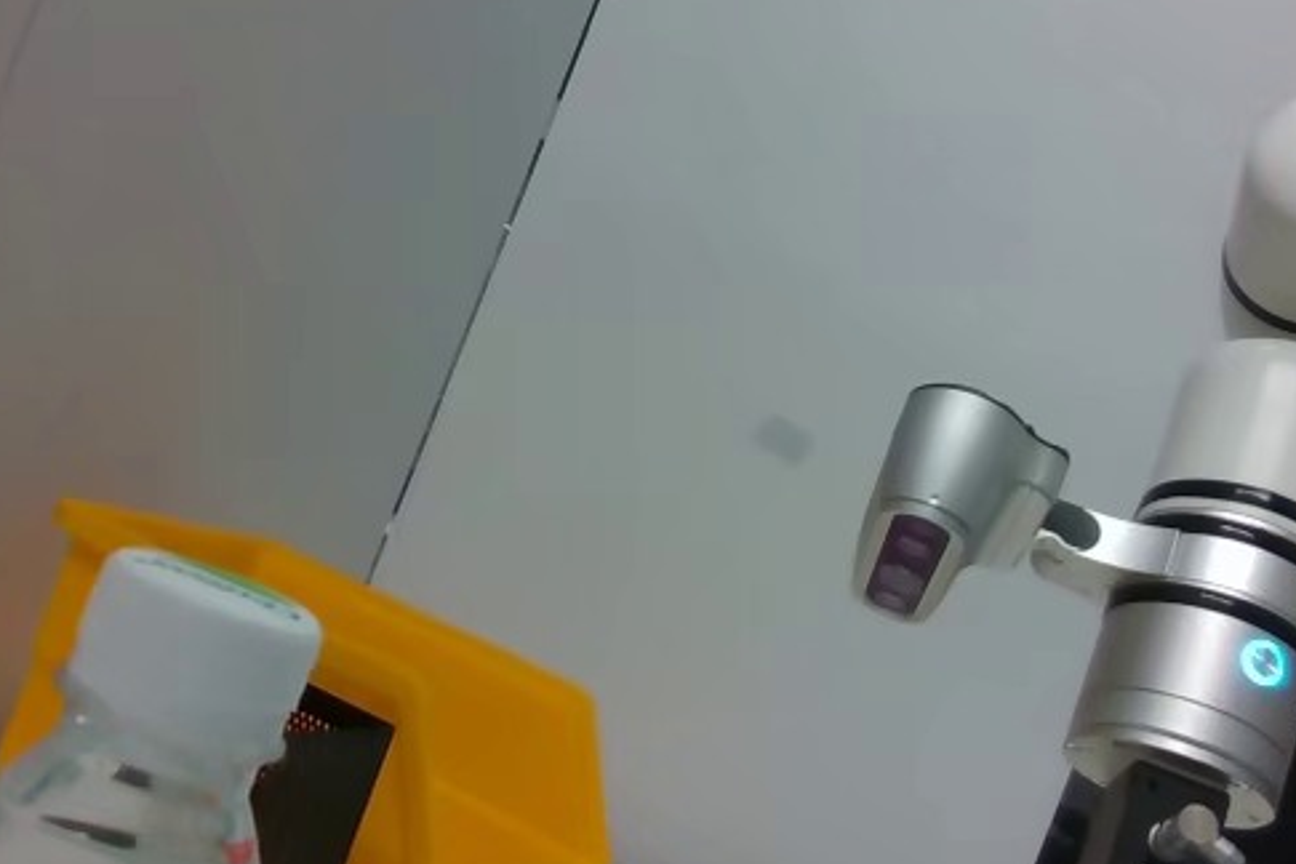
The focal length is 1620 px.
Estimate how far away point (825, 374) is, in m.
0.900
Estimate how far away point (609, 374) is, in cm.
93.5
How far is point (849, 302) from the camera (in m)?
0.899
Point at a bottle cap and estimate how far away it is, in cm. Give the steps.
Location: (196, 652)
Edges: (85, 604), (296, 700)
Size in pixels = √((296 - 85)² + (700 - 604)²) = 232 px
Real size ≈ 3.1 cm
Distance from the camera = focal length · real size / size in pixels = 1620 · 3.1 / 232 = 21.6 cm
